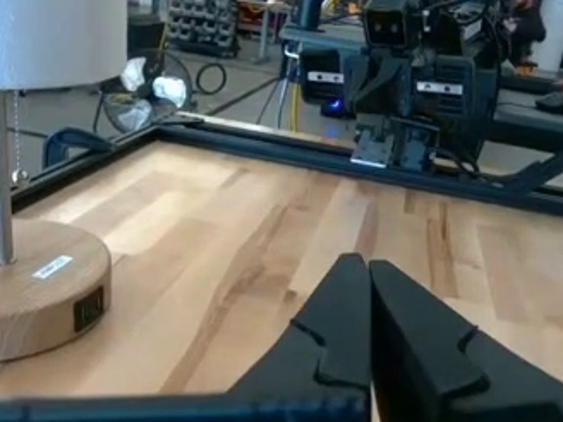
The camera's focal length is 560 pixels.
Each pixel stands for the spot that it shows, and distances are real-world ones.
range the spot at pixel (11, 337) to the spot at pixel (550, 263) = 37 centimeters
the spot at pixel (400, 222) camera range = 47 centimeters
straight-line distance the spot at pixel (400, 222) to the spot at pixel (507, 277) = 10 centimeters
